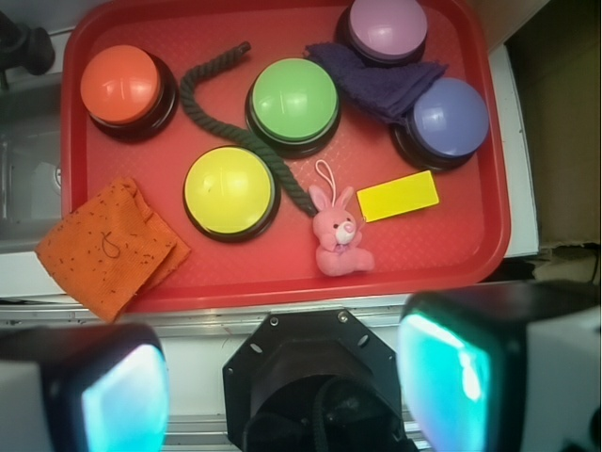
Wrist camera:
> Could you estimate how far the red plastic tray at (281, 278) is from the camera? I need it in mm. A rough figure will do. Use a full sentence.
By my estimate, the red plastic tray at (281, 278) is 294 mm from the camera.
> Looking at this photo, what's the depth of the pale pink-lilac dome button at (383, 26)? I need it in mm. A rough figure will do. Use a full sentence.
In camera coordinates, the pale pink-lilac dome button at (383, 26) has a depth of 269 mm.
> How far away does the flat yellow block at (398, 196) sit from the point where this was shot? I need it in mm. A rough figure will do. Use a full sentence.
The camera is separated from the flat yellow block at (398, 196) by 280 mm.
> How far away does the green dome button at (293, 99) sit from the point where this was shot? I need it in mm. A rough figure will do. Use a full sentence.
From the lens, the green dome button at (293, 99) is about 265 mm away.
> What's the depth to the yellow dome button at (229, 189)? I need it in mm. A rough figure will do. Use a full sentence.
From where the picture was taken, the yellow dome button at (229, 189) is about 261 mm away.
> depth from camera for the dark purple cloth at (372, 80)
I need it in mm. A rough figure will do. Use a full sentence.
From the lens, the dark purple cloth at (372, 80) is about 271 mm away.
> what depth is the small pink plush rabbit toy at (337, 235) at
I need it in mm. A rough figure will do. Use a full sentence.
Seen from the camera, the small pink plush rabbit toy at (337, 235) lies at a depth of 260 mm.
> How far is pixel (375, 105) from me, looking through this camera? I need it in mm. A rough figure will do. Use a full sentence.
Pixel (375, 105) sits 258 mm from the camera.
